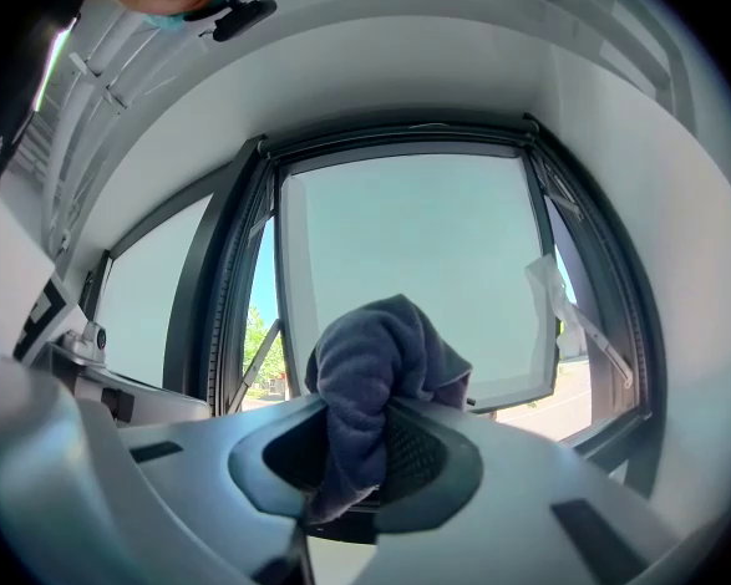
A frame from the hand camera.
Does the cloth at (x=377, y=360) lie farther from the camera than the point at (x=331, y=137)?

Nope

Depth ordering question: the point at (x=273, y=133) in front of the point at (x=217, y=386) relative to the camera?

Nope

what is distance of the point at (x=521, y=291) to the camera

0.446 metres

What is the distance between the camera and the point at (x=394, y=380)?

0.088 metres

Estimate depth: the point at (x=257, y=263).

0.451 metres

